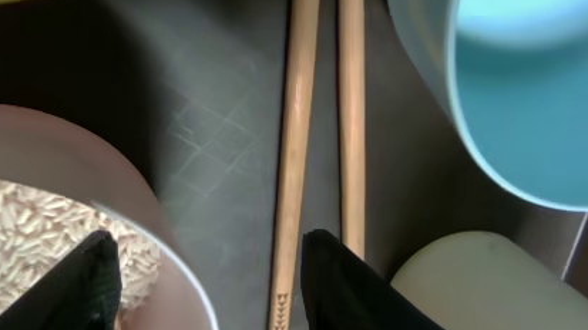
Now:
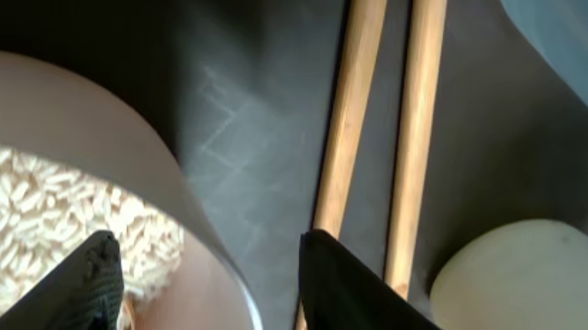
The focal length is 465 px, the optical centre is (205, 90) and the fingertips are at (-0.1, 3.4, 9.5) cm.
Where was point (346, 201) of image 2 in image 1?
[300, 217]
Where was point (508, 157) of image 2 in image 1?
[439, 177]
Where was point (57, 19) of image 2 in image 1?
[50, 79]
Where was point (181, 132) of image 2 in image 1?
[156, 165]
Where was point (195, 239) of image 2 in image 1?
[170, 255]
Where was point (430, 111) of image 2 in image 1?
[362, 140]
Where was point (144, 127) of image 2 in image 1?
[123, 162]
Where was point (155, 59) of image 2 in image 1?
[131, 107]
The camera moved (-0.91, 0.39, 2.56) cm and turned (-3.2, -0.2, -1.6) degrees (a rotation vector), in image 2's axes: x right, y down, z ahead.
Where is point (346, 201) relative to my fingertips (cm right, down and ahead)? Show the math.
Same point in image 1: (300, 217)
Lens distortion: small
With the camera's turn undone = (300, 217) rotated by (3.2, 0.2, 1.6) degrees = (297, 192)
Disparity in x = 297 − 346 = -49 px
Pixels from centre = 297 − 205 = 92 px
Depth = (focal length × move right − pixels from centre × move ahead) ÷ disparity = (465 × (-0.91) − 92 × 2.56) ÷ (-49) = (-423.15 − 235.52) ÷ (-49) = -658.67 ÷ (-49) = 13.4 cm
Right of the camera = (x − centre x) × depth ÷ focal length = (346 − 205) × 13.4 ÷ 465 = 4.1 cm
Down from the camera = (y − centre y) × depth ÷ focal length = (201 − 90) × 13.4 ÷ 465 = 3.2 cm
Offset = (right, down, depth) − fingertips = (4.1, 3.2, 13.4) − (-0.1, 3.4, 9.5) = (4.2, -0.2, 3.9) cm
Between the fingers? no
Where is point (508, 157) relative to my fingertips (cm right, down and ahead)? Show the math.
Same point in image 1: (439, 177)
Lens distortion: small
With the camera's turn undone = (439, 177) rotated by (3.2, 0.2, 1.6) degrees = (437, 157)
Disparity in x = 437 − 508 = -71 px
Pixels from centre = 437 − 205 = 232 px
Depth = (focal length × move right − pixels from centre × move ahead) ÷ disparity = (465 × (-0.91) − 232 × 2.56) ÷ (-71) = (-423.15 − 593.92) ÷ (-71) = -1017.07 ÷ (-71) = 14.3 cm
Right of the camera = (x − centre x) × depth ÷ focal length = (508 − 205) × 14.3 ÷ 465 = 9.3 cm
Down from the camera = (y − centre y) × depth ÷ focal length = (157 − 90) × 14.3 ÷ 465 = 2.1 cm
Offset = (right, down, depth) − fingertips = (9.3, 2.1, 14.3) − (-0.1, 3.4, 9.5) = (9.4, -1.3, 4.8) cm
Between the fingers? no
